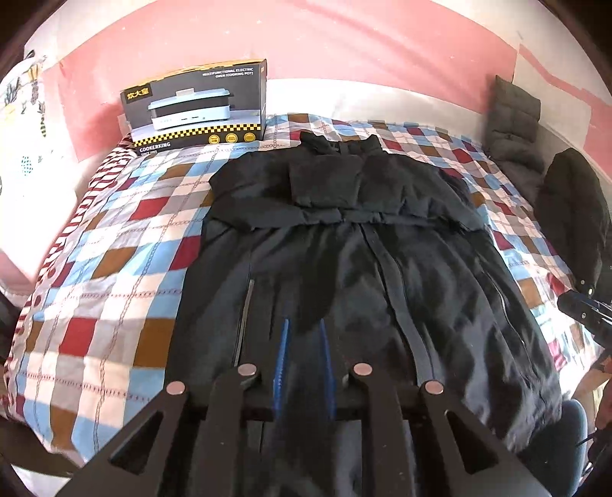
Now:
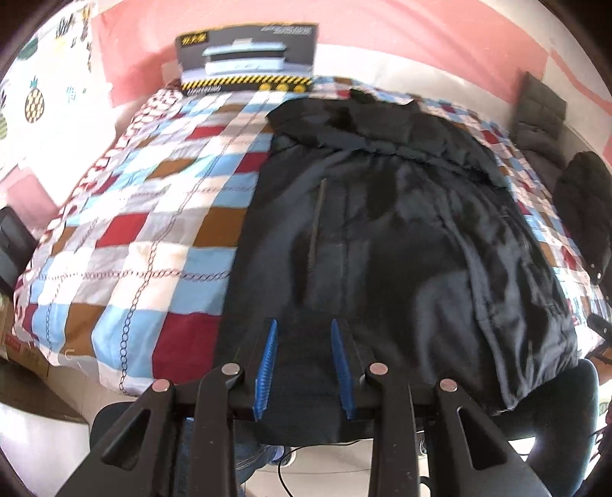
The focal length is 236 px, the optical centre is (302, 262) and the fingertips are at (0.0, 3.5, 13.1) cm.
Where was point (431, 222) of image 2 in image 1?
[377, 322]
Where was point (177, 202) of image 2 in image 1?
[119, 308]
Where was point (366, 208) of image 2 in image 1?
[296, 318]
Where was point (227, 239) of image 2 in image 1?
[161, 358]
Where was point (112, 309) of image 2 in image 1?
[82, 419]
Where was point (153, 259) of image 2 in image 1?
[104, 377]
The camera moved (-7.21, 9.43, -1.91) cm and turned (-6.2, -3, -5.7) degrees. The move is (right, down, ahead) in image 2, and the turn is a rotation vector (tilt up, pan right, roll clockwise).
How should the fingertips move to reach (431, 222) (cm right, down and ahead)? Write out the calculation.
Same point in image 1: (377, 322)
Lens distortion: too large to triangulate
Depth ~ 25.3 cm
Right of the camera ~ 15.7 cm
Down from the camera ~ -4.9 cm
Offset = (right, down, depth) - fingertips = (15.7, -4.9, 25.3) - (0.0, 3.5, 13.1) = (15.7, -8.4, 12.2) cm
If I closed now, would that point be between the fingertips? no
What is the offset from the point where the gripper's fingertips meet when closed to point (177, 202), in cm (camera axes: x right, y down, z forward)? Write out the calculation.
Same point in image 1: (119, 308)
Lens distortion: too large to triangulate
Depth ~ 28.2 cm
Right of the camera ~ -17.1 cm
Down from the camera ~ -8.2 cm
Offset = (right, down, depth) - fingertips = (-17.1, -8.2, 28.2) - (0.0, 3.5, 13.1) = (-17.1, -11.7, 15.1) cm
If I closed now, would that point be between the fingertips? no
